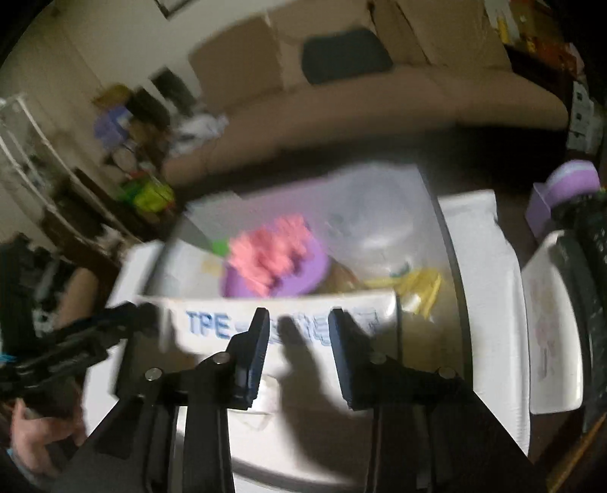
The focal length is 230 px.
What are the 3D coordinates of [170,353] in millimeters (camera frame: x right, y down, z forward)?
(-118, 94, 177)

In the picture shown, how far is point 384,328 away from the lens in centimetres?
12.2

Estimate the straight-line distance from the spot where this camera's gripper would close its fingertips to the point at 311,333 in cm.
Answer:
2.0

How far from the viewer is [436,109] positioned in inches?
20.61

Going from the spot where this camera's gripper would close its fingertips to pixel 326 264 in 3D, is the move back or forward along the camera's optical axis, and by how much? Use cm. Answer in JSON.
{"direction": "forward", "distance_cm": 10.1}

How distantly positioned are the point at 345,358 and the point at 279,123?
808 mm

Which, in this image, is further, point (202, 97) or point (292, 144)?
point (202, 97)

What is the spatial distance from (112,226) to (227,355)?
1.549m

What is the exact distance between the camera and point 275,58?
0.850 m

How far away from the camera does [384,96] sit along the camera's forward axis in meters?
0.597

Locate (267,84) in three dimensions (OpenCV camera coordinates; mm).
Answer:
(-159, -857, 970)

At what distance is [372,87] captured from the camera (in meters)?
0.656

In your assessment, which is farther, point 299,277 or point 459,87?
point 459,87

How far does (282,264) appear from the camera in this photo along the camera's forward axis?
9.54 inches

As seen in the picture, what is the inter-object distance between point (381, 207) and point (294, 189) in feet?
0.338

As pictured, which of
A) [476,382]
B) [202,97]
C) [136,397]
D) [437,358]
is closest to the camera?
[136,397]

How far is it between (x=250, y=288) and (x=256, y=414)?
5.55 inches

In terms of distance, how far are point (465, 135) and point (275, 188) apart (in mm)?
706

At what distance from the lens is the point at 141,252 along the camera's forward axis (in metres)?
0.507

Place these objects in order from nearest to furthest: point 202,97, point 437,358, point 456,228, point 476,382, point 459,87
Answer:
1. point 437,358
2. point 476,382
3. point 456,228
4. point 459,87
5. point 202,97

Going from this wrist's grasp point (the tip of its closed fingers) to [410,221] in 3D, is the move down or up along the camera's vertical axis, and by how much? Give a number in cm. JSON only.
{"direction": "up", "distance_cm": 6.2}

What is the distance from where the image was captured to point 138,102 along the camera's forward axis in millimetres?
1084

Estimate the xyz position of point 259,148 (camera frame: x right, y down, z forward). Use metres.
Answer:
(-0.135, -0.358, 0.751)

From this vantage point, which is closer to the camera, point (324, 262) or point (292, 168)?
point (324, 262)

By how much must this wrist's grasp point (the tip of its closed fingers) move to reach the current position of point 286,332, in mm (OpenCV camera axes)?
(-9, 17, 18)

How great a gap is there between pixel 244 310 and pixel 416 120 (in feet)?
2.309

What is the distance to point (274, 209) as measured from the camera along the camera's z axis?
28.9cm
